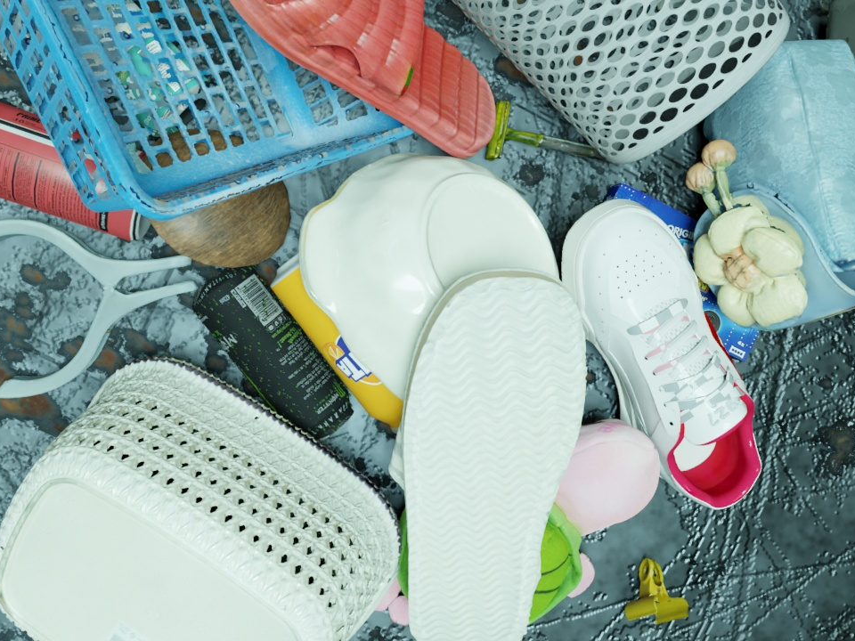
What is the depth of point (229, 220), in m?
0.54
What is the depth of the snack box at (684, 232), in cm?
62.2
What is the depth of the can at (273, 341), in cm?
58.5
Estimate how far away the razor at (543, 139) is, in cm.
61.1
